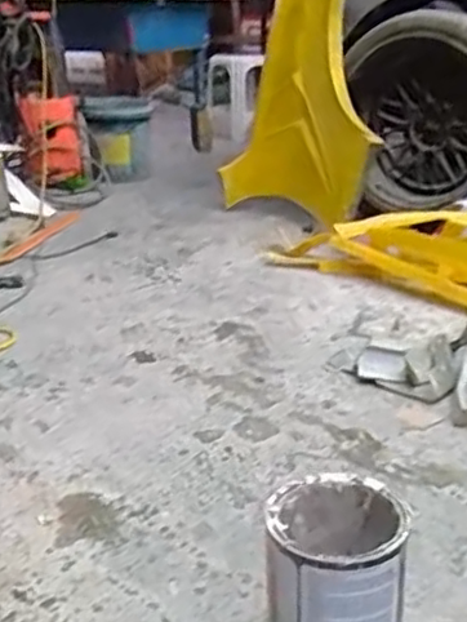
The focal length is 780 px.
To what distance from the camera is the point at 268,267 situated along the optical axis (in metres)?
2.400

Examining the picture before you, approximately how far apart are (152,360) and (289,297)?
0.556 meters

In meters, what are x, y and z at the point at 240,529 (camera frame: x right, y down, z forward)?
(0.011, 0.332, 1.158)

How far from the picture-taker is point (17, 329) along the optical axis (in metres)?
1.858

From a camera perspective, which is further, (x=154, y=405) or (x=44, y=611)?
(x=154, y=405)

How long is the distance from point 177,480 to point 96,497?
13.4 centimetres

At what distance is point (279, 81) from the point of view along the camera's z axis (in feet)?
9.396

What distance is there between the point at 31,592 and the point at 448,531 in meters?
0.611

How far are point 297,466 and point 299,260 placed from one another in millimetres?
1136

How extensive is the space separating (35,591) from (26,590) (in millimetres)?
13

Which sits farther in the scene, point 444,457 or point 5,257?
point 5,257

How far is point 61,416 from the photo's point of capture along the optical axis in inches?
59.56

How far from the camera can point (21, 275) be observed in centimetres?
220.9

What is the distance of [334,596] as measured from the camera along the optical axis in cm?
79.1

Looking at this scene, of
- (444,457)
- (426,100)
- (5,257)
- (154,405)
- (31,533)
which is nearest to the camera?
(31,533)

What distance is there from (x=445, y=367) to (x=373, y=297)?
57.6 cm

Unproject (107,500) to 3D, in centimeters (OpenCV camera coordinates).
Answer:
(-20.0, 30.2, 122.7)

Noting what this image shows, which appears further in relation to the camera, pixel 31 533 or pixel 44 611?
pixel 31 533

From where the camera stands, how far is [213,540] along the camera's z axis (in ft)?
3.735

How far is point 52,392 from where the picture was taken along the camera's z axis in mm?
1591

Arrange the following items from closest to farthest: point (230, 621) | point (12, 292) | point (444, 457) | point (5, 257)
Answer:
point (230, 621) → point (444, 457) → point (12, 292) → point (5, 257)

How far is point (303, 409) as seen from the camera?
152.2 cm

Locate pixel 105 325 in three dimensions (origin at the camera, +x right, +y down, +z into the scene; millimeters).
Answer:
(-318, 39, 1949)
